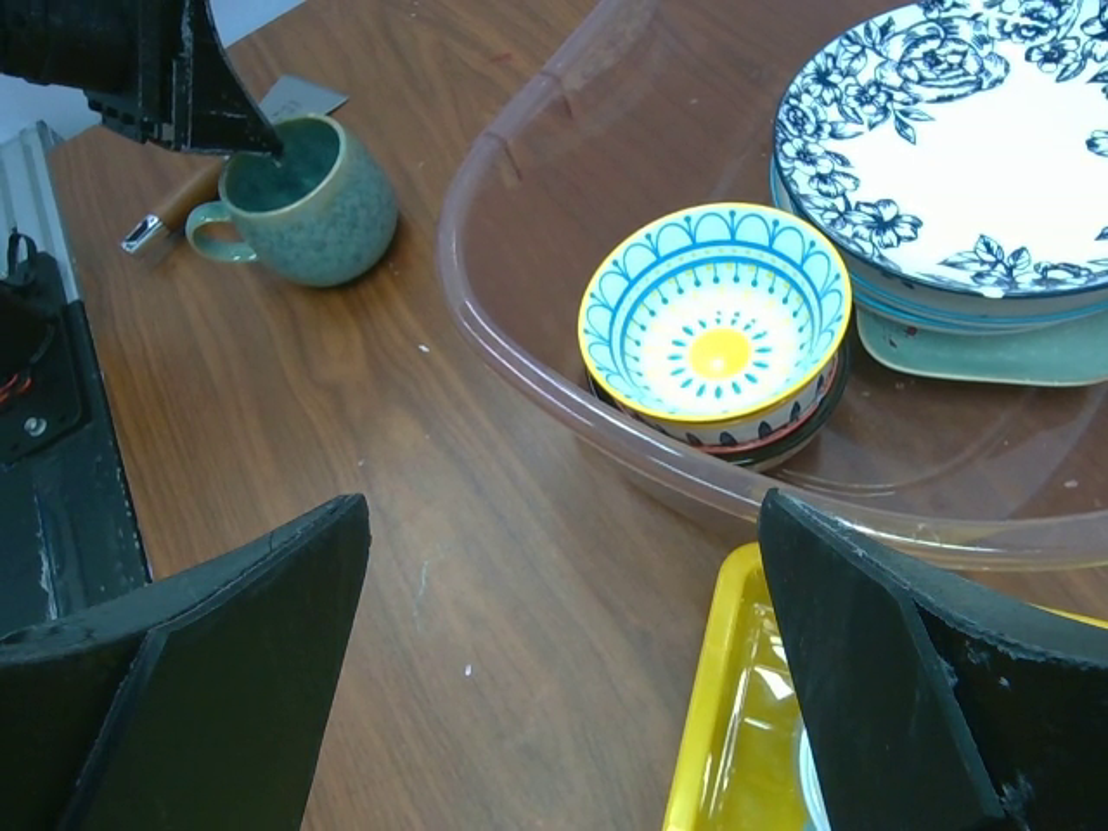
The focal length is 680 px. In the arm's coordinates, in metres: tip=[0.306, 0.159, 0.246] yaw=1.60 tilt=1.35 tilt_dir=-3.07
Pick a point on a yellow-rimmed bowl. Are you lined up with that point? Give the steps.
Yellow-rimmed bowl: at (714, 321)
Spot straight below the gripper: (655, 657)
Gap right in the picture ≈ 0.046 m
Gap up in the picture ≈ 0.159 m
Picture right, in the arm's axes = (cos(yaw), sin(yaw)) = (cos(1.60), sin(1.60)) = (-0.029, 1.000)
Picture up, in the arm's axes = (-sin(yaw), cos(yaw)) = (-1.000, -0.029)
Move = gap right × picture right + gap up × picture up = 0.046 × (-0.029, 1.000) + 0.159 × (-1.000, -0.029) = (-0.160, 0.041) m
Target = tip + move = (0.306, 0.159) + (-0.160, 0.041) = (0.146, 0.200) m
Distance to move = √((-0.160)² + 0.041²) = 0.165 m
Lined up (within 0.02 m)? 0.165 ≥ 0.02, so no
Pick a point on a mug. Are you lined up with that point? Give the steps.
Mug: at (314, 212)
Spot straight below the gripper: (655, 657)
Gap right in the picture ≈ -0.194 m
Gap up in the picture ≈ 0.266 m
Picture right, in the arm's axes = (cos(yaw), sin(yaw)) = (cos(1.60), sin(1.60)) = (-0.029, 1.000)
Picture up, in the arm's axes = (-sin(yaw), cos(yaw)) = (-1.000, -0.029)
Move = gap right × picture right + gap up × picture up = -0.194 × (-0.029, 1.000) + 0.266 × (-1.000, -0.029) = (-0.260, -0.202) m
Target = tip + move = (0.306, 0.159) + (-0.260, -0.202) = (0.046, -0.043) m
Distance to move = √((-0.260)² + (-0.202)²) = 0.329 m
Lined up (within 0.02 m)? 0.329 ≥ 0.02, so no
